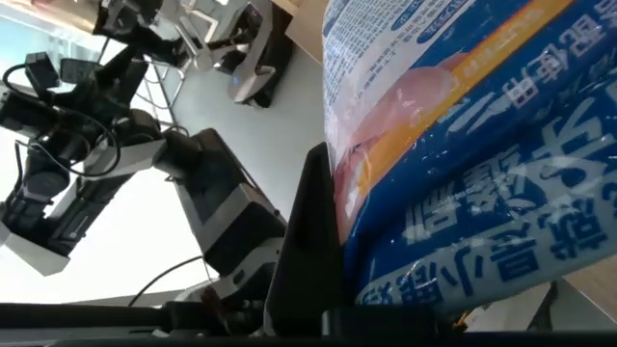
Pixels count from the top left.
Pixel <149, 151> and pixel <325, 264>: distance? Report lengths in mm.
Roughly 557mm

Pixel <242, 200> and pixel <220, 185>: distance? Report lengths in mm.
Roughly 67mm

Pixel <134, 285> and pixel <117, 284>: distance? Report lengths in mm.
Roughly 82mm

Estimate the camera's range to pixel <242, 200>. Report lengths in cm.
Roughly 54.0cm

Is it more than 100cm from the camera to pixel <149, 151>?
No

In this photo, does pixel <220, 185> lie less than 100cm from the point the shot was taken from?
Yes

